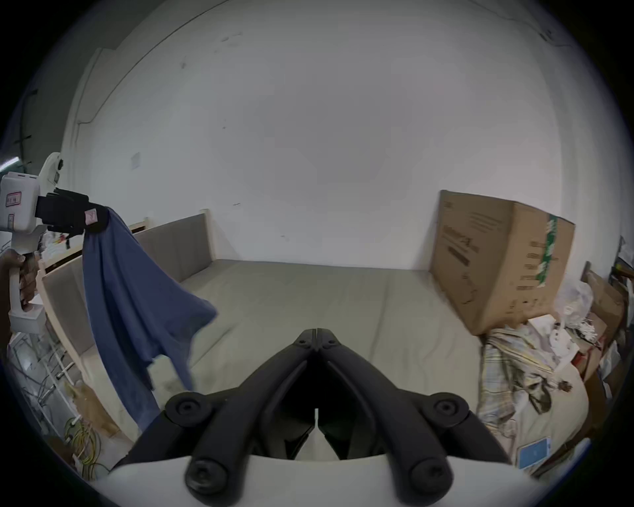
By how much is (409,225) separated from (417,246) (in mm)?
141

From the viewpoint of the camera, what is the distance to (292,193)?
107.1cm

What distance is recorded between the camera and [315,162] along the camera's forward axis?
98.6 cm

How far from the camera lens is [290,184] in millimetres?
1054

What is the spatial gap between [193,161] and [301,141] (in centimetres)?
84.8

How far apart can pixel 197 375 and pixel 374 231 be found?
42.17 inches

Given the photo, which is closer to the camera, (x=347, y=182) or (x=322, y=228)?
(x=347, y=182)

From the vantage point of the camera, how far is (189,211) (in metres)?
1.245

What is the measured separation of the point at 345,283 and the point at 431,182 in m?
0.759

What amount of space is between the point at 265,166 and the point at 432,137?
1.008 meters

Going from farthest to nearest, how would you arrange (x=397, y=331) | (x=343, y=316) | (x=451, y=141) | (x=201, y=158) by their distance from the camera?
1. (x=201, y=158)
2. (x=451, y=141)
3. (x=343, y=316)
4. (x=397, y=331)

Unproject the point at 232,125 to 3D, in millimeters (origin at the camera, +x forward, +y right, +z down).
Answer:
(972, -556, -847)

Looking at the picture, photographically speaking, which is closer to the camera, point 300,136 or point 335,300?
point 335,300

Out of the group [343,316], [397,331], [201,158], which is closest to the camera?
[397,331]

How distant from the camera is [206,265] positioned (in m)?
1.191

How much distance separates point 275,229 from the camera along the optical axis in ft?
3.821

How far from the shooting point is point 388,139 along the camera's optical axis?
0.865 m

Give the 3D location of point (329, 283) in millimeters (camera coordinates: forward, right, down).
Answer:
(944, 62, 152)

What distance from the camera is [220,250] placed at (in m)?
1.295

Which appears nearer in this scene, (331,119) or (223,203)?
(331,119)

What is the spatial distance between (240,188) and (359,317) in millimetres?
1035

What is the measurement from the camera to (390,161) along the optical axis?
910 mm

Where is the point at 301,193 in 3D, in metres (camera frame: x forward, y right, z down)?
(1.063, -0.088, -0.352)
